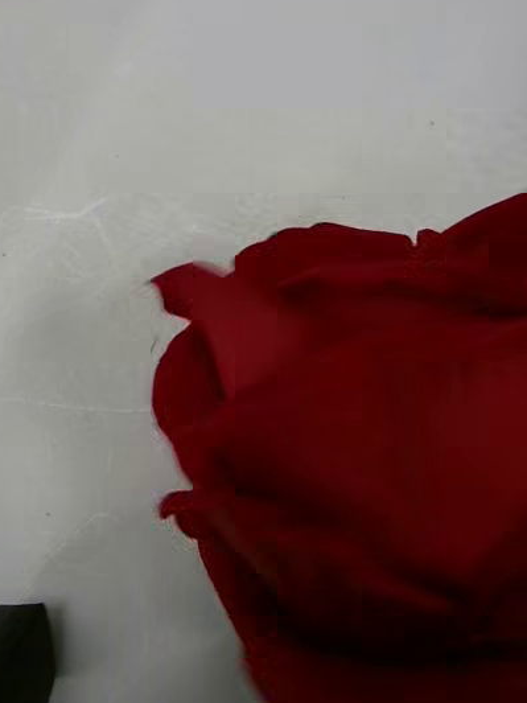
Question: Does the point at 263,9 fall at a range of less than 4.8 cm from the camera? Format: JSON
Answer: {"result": false}

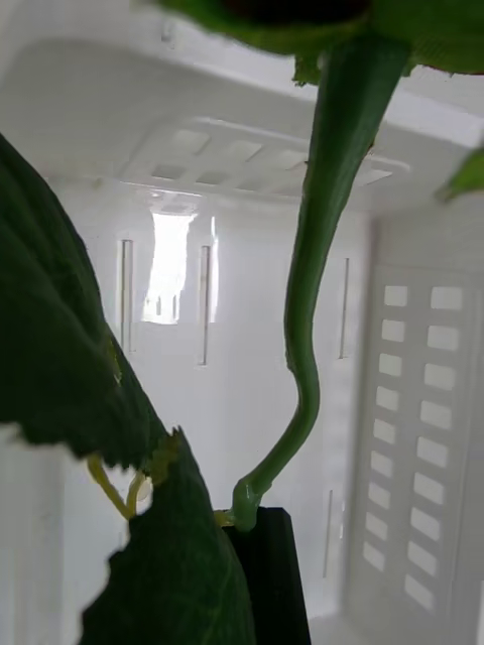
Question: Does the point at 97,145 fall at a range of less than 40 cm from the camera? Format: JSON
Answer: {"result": true}

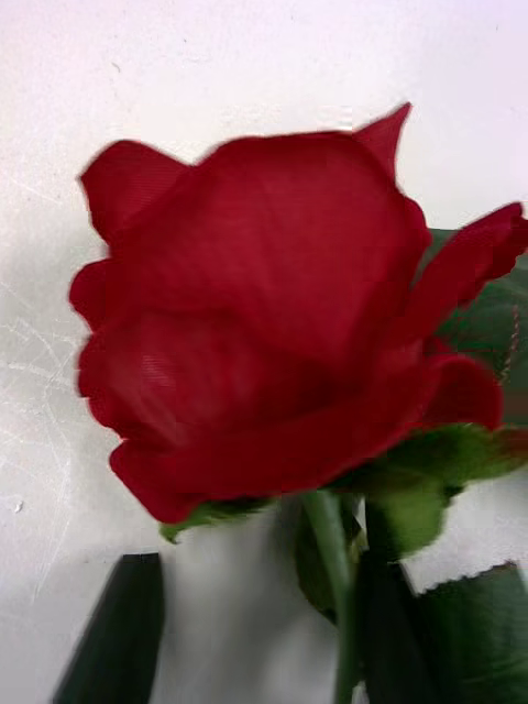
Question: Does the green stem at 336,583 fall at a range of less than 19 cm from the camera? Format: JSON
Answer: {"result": true}

